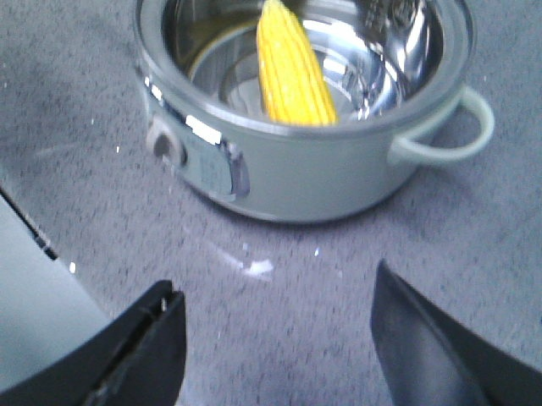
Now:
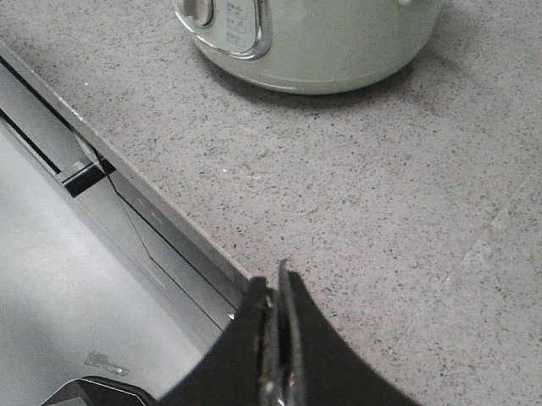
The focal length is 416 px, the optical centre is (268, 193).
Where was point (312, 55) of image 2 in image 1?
[294, 201]
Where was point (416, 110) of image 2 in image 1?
[406, 233]
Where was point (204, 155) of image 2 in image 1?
hidden
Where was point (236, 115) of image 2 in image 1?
[215, 237]
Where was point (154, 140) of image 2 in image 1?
[125, 272]
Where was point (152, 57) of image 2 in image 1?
[128, 161]
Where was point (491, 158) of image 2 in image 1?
[482, 299]
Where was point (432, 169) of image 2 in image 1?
hidden
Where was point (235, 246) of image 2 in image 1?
out of view
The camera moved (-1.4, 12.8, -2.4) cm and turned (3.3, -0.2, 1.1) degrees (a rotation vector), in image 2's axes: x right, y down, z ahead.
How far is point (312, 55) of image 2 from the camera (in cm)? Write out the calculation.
In image 1: (294, 201)
Lens distortion: small
Without the rotation = (294, 201) rotated by (-3.3, 0.2, -1.1) degrees = (296, 225)
Shift in y = 225 - 55 = 170 px
Pixels from centre = 225 - 193 = 32 px
Depth = (focal length * move down - pixels from centre * move ahead) / shift = (416 * 12.8 - 32 * (-2.4)) / 170 = (5324.8 - (-76.8)) / 170 = 5401.6 / 170 = 31.8 cm
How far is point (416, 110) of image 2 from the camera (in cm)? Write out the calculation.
In image 1: (406, 233)
Lens distortion: small
Without the rotation = (406, 233) rotated by (-3.3, 0.2, -1.1) degrees = (410, 255)
Shift in y = 255 - 110 = 145 px
Pixels from centre = 255 - 193 = 62 px
Depth = (focal length * move down - pixels from centre * move ahead) / shift = (416 * 12.8 - 62 * (-2.4)) / 145 = (5324.8 - (-148.8)) / 145 = 5473.6 / 145 = 37.7 cm
